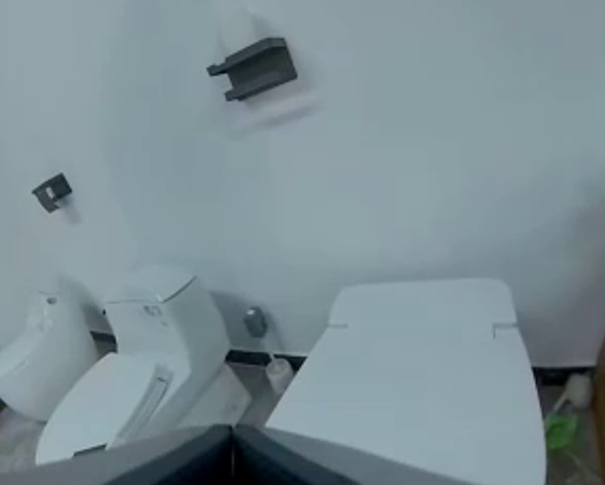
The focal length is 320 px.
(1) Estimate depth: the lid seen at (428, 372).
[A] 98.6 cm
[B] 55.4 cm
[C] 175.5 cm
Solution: B
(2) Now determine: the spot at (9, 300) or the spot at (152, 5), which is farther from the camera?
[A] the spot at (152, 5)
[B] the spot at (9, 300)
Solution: B
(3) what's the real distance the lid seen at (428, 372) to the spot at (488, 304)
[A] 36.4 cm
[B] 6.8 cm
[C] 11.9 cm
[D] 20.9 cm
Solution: D
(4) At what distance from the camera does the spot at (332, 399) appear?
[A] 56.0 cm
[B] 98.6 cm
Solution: A
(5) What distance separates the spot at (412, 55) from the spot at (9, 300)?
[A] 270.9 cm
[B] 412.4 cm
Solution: A
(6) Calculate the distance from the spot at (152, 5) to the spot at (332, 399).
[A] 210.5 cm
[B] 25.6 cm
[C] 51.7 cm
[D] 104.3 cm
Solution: D
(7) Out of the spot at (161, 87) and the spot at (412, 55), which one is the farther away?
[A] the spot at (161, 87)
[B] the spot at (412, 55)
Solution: A
